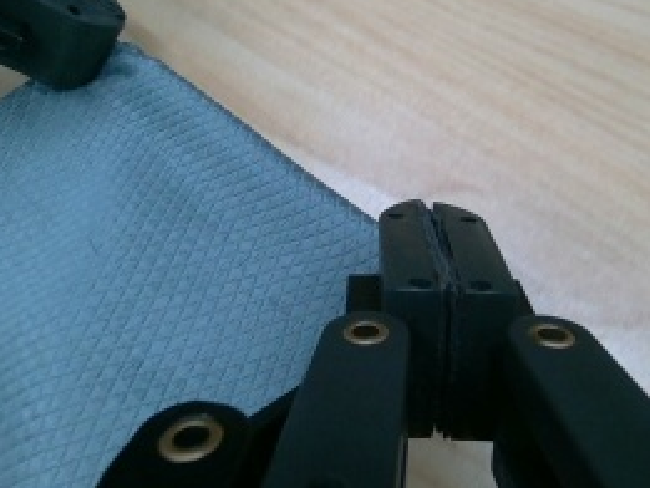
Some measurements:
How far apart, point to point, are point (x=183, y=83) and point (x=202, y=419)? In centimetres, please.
9.9 centimetres
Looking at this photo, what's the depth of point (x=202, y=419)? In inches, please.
2.4 inches
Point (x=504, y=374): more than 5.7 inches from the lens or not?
no
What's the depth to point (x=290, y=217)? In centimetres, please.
10.8 centimetres
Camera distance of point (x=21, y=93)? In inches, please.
5.8 inches
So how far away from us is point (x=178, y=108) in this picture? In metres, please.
0.131 metres
